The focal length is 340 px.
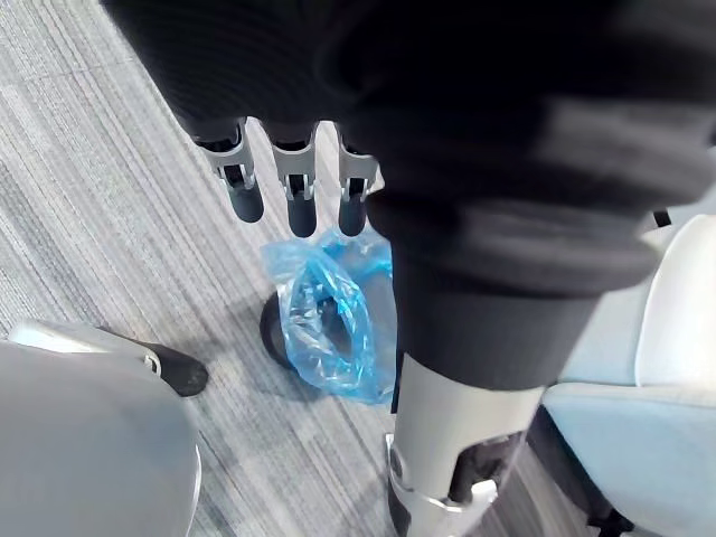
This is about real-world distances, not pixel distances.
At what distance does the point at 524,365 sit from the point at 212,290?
0.567 meters

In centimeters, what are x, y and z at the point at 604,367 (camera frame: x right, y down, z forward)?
(46.8, 17.4, 67.1)

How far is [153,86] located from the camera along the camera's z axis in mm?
550

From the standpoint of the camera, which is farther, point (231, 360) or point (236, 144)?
point (231, 360)

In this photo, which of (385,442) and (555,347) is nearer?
(555,347)

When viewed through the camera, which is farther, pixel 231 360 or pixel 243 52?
pixel 231 360

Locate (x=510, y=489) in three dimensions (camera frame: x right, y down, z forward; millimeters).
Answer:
(331, 485, 786)

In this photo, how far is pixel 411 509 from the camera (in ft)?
0.321

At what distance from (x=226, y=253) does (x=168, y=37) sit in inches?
21.44

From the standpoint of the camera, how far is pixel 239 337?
562mm

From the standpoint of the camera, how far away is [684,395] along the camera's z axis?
56.1 centimetres

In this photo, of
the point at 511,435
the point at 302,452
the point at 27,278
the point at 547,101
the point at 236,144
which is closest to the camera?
the point at 547,101

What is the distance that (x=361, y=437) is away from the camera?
2.106 feet

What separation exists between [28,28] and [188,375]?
1.840ft

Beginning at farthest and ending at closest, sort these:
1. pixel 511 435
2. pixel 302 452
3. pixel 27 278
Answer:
pixel 302 452
pixel 27 278
pixel 511 435

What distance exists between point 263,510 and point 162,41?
65.1 cm

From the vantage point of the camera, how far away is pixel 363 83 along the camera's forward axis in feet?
0.180

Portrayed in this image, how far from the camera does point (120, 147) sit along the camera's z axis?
0.519 m

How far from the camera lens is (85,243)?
486 millimetres

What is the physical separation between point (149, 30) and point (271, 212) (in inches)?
22.60

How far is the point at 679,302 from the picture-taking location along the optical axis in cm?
61.3

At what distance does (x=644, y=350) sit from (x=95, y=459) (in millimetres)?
788

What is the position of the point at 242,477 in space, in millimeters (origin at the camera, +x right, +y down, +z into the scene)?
(-198, 313, 538)
